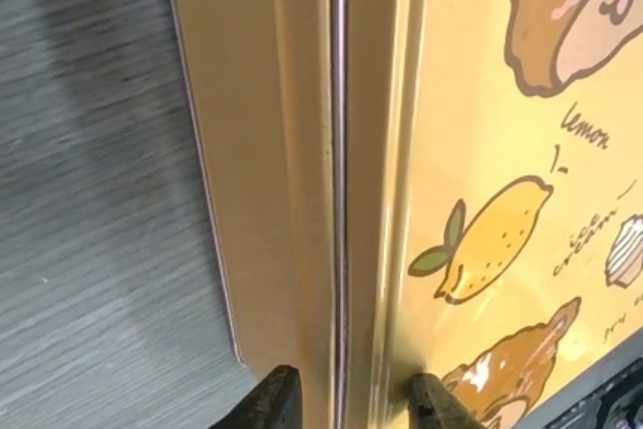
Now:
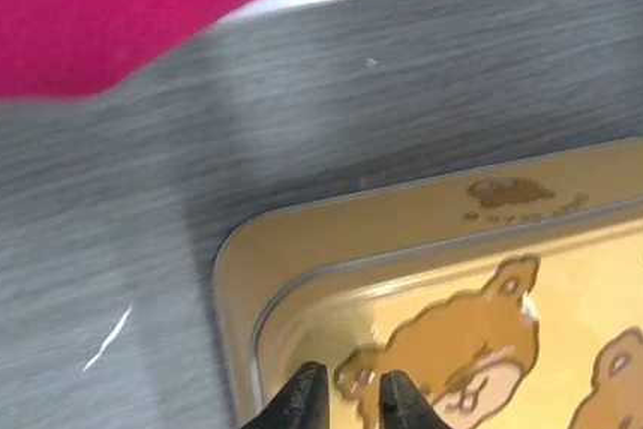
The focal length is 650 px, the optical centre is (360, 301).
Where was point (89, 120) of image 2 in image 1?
out of view
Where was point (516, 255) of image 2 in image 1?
out of view
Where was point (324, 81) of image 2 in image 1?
out of view
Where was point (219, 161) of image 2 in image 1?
out of view
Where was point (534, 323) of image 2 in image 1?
out of view
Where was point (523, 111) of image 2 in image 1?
out of view
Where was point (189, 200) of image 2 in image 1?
out of view
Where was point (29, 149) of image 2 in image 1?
out of view
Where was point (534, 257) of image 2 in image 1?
out of view
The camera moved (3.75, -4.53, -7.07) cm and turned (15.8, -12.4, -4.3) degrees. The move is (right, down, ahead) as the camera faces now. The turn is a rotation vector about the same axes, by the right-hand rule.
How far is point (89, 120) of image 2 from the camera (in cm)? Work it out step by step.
In image 1: out of view, so can't triangulate
Depth by eye ≈ 16.5 cm
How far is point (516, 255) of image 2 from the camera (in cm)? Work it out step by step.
In image 1: out of view, so can't triangulate
Depth by eye ≈ 16.3 cm
